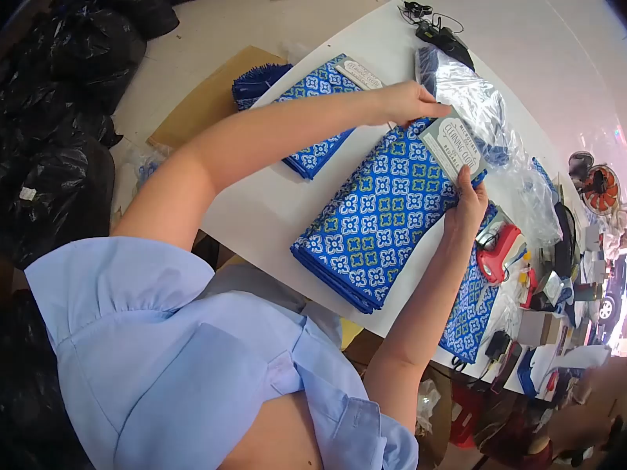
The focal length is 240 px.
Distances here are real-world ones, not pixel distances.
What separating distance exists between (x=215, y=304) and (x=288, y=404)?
0.112m

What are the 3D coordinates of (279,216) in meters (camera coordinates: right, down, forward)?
(-0.056, -0.031, 0.404)

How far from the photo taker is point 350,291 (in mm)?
337

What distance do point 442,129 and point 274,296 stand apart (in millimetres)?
415

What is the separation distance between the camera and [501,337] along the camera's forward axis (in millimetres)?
440

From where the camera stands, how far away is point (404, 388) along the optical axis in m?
0.248

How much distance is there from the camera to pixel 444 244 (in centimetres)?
31.6

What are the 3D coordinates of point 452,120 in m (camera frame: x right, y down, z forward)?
(0.195, -0.158, 0.268)

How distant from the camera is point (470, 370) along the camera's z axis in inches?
17.70

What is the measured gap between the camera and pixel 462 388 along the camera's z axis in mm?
1117

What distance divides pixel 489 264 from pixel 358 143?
363 millimetres

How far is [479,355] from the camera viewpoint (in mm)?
461

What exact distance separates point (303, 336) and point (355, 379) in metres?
0.083

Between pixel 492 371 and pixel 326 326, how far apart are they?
0.500 metres

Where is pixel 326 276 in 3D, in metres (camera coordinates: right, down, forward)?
(0.019, 0.059, 0.339)

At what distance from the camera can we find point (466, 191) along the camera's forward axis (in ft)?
0.976

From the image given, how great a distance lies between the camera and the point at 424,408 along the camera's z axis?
2.255 feet

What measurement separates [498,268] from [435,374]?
0.707 metres
